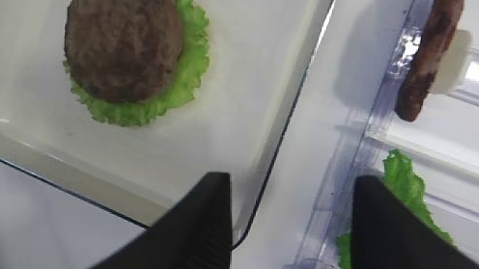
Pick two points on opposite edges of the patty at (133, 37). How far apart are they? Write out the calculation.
Actual size ~ 8.3 cm
Edge pixels: (65, 37), (183, 37)
Size in the image = 183 - 65 = 118 px
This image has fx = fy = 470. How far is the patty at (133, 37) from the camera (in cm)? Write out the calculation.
Depth = focal length * actual size / size in the image = 470 * 8.3 / 118 = 33.1 cm
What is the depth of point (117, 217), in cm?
36.8
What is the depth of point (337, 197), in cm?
34.0
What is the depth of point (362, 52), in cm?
33.7
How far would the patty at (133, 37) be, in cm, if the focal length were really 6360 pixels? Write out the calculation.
Depth = focal length * actual size / size in the image = 6360 * 8.3 / 118 = 447.4 cm
